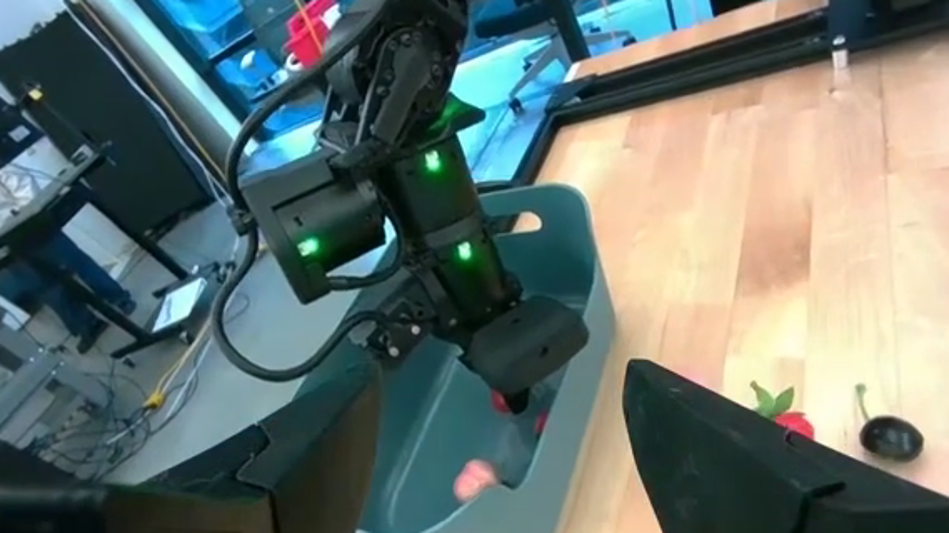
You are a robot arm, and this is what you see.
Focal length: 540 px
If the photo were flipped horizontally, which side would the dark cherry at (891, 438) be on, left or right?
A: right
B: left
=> B: left
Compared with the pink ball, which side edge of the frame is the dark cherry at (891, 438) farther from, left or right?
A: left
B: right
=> A: left
